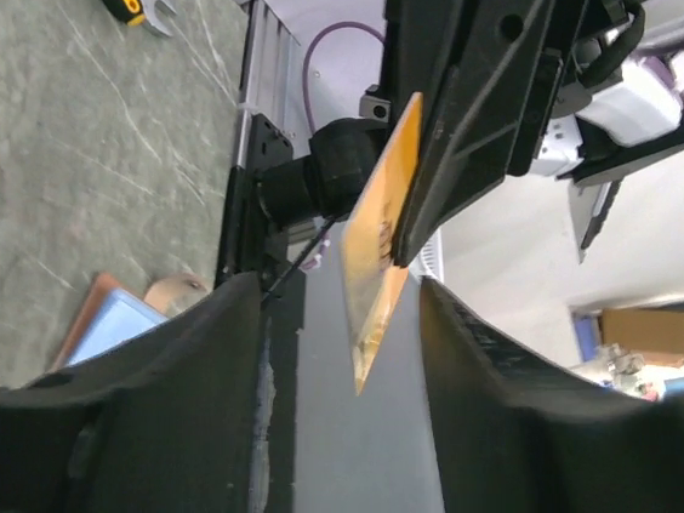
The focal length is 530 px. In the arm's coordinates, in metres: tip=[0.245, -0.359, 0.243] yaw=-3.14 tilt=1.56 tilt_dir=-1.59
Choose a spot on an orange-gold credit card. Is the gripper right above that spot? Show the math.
Orange-gold credit card: at (372, 277)
Spot straight below the gripper: (337, 286)
Error right in the image ≈ 0.000 m
Error up in the image ≈ 0.000 m
Image right, in the arm's axes = (cos(yaw), sin(yaw)) = (cos(-3.14), sin(-3.14)) = (-1.000, -0.002)
Image up, in the arm's axes = (-sin(yaw), cos(yaw)) = (0.002, -1.000)
Move = error right × image right + error up × image up = 0.000 × (-1.000, -0.002) + 0.000 × (0.002, -1.000) = (0.000, 0.000) m
Goal = tip + move = (0.245, -0.359) + (0.000, 0.000) = (0.245, -0.359) m
Distance to move = √(0.000² + 0.000²) = 0.000 m
Lined up (within 0.02 m)? 0.000 < 0.02, so yes
